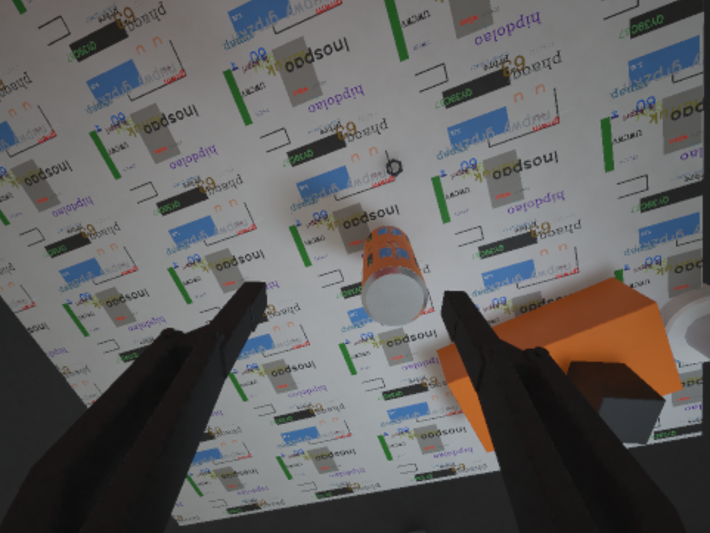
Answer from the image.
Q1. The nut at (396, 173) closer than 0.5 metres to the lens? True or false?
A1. True

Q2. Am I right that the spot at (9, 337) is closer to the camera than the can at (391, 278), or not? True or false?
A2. False

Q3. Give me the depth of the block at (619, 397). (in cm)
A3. 30.4 centimetres

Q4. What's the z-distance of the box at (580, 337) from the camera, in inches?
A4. 13.5 inches

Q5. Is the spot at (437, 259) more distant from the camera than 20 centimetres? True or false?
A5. True

